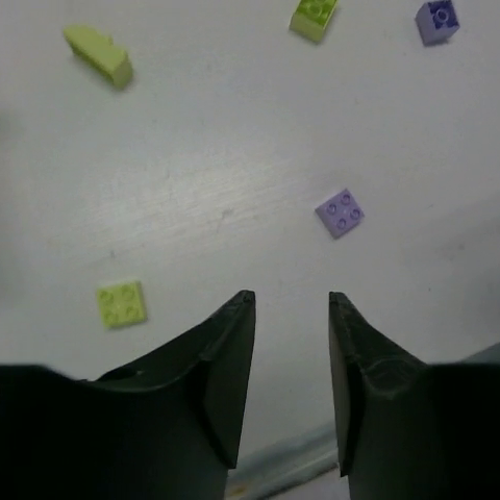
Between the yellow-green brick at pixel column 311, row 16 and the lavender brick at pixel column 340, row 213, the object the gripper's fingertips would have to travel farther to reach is the yellow-green brick.
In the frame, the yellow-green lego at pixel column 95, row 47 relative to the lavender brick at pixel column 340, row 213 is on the left.
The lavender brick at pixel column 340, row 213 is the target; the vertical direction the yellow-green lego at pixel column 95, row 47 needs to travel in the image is down.
